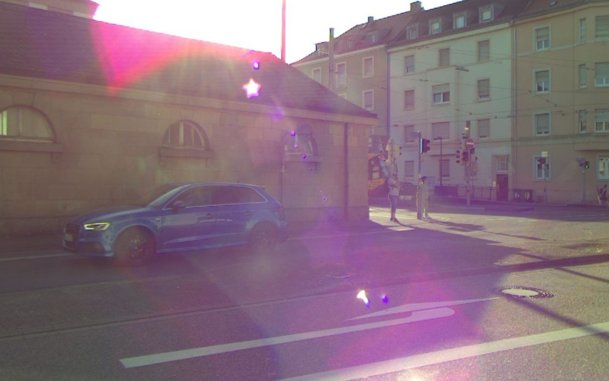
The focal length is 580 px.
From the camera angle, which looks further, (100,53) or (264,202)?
(100,53)

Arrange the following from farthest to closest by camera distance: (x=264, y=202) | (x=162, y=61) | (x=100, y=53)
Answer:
(x=162, y=61) → (x=100, y=53) → (x=264, y=202)

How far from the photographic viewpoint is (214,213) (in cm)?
1083

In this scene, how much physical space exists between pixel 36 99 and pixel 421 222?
11.8 m

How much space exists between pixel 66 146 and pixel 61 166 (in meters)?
0.49

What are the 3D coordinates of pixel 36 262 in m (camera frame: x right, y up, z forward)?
(-4.49, -1.16, 9.78)

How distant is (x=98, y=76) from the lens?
1438 cm

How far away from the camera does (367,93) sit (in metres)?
60.5

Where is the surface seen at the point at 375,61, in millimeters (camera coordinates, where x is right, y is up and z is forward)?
(7354, 12925, 59341)

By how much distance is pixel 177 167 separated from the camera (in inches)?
636

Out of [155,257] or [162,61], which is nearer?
[155,257]

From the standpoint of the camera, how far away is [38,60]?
1379cm

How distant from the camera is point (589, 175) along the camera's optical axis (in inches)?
1728

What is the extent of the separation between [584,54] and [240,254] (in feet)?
134

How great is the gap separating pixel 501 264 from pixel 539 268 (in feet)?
2.04

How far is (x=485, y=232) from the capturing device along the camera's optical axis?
50.5ft

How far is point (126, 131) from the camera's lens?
15.1 m

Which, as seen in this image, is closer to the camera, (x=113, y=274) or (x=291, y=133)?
(x=113, y=274)

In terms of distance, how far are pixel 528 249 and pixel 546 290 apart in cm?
352

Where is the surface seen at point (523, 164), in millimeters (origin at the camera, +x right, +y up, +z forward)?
(18178, 2110, 47377)

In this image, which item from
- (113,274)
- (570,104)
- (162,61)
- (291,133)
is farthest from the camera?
(570,104)

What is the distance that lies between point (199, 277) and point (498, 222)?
1296 cm

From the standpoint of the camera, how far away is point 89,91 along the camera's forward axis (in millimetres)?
14379
